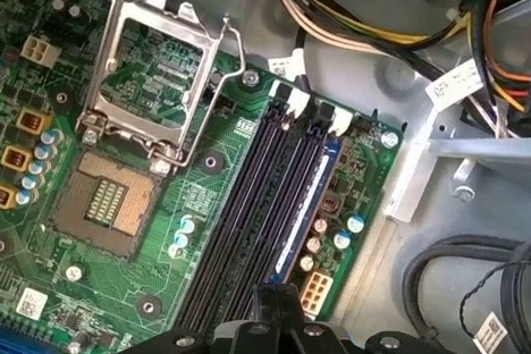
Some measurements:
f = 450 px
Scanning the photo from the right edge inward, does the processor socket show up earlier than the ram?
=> no
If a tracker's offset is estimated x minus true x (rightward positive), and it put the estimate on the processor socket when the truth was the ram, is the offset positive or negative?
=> negative
